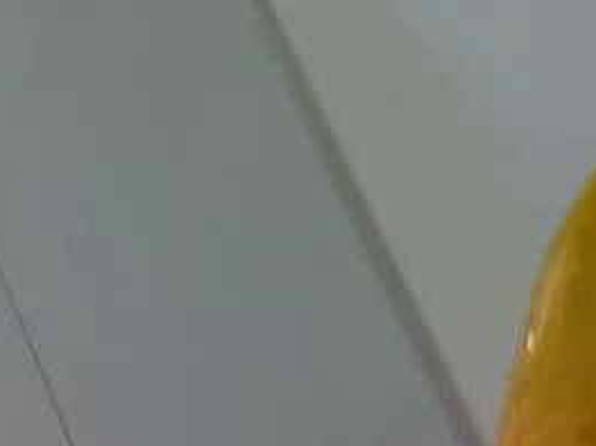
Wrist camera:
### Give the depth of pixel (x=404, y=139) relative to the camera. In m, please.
1.150 m

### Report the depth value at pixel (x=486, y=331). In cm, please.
118.4 cm

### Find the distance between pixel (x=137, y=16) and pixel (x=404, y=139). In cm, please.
38.1 cm

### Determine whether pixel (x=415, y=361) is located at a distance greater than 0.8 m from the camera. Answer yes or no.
yes

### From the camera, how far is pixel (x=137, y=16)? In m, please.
1.395 m

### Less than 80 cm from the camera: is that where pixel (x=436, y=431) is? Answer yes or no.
no

